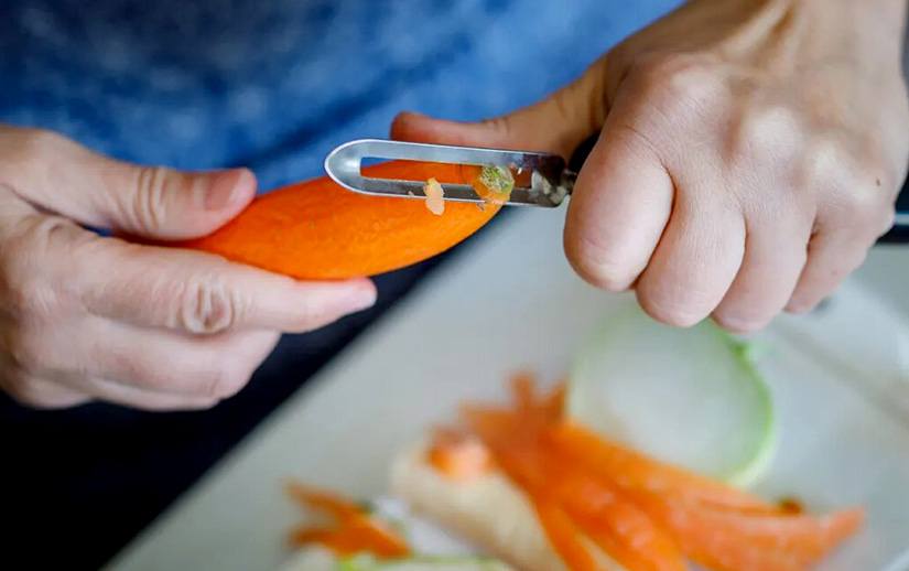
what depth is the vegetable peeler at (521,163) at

Around 419 millimetres.

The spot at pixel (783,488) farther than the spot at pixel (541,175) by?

135 millimetres.

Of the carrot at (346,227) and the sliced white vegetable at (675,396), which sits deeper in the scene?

That would be the sliced white vegetable.

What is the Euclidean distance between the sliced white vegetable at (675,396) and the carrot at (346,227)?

About 190 millimetres, straight-line.

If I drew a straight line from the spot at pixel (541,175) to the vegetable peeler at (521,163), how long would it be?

About 9 millimetres, straight-line.

